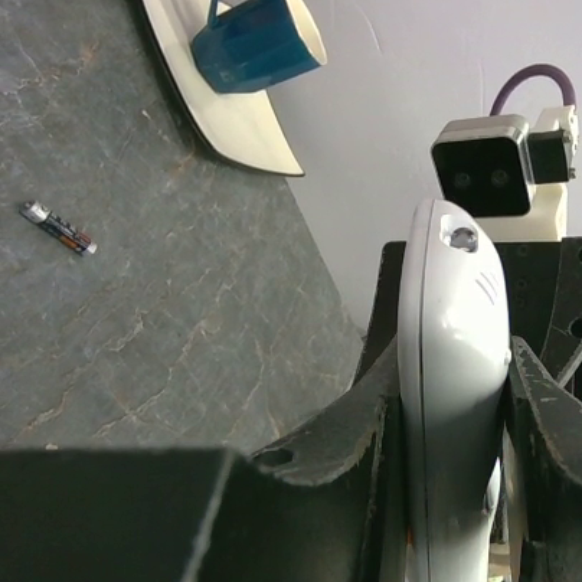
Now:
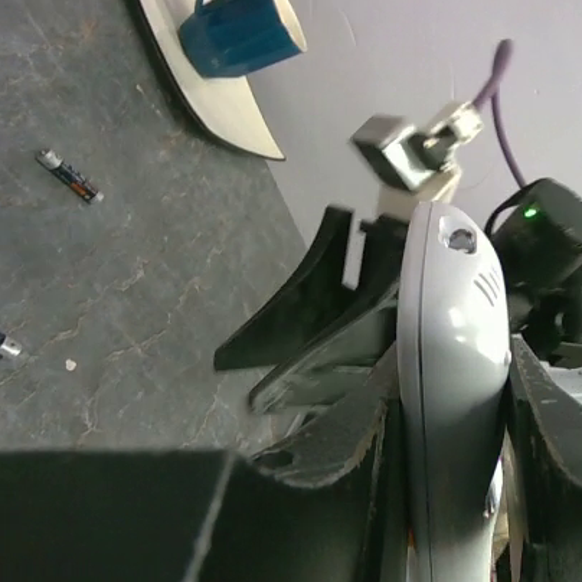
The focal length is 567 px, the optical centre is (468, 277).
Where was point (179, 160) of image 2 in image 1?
[188, 189]
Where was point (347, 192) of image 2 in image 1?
[373, 204]
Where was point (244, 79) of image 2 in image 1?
[262, 93]
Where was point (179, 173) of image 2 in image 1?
[187, 204]
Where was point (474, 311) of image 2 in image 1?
moved
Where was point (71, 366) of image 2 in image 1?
hidden
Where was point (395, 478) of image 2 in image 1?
on the gripper
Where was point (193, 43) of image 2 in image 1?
[207, 57]
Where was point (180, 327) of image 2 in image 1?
[183, 382]
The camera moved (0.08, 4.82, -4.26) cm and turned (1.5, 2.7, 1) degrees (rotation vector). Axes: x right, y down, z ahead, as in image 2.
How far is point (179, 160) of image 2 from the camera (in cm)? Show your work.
Same point in image 1: (188, 189)
Lens distortion: small
Corrected for the turn = (188, 189) rotated by (-1.5, -2.7, -1) degrees = (154, 207)
Disparity in y = 207 − 160 = 47 px
Pixels from centre = 207 − 277 = -70 px
Depth = (focal length × move down − pixels from centre × move ahead) / disparity = (567 × 4.82 − (-70) × (-4.26)) / 47 = (2732.94 − 298.2) / 47 = 2434.74 / 47 = 51.8 cm
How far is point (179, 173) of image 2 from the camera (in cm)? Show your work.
Same point in image 1: (187, 204)
Lens distortion: small
Corrected for the turn = (187, 204) rotated by (-1.5, -2.7, -1) degrees = (153, 223)
Disparity in y = 223 − 173 = 50 px
Pixels from centre = 223 − 277 = -54 px
Depth = (focal length × move down − pixels from centre × move ahead) / disparity = (567 × 4.82 − (-54) × (-4.26)) / 50 = (2732.94 − 230.04) / 50 = 2502.9 / 50 = 50.1 cm
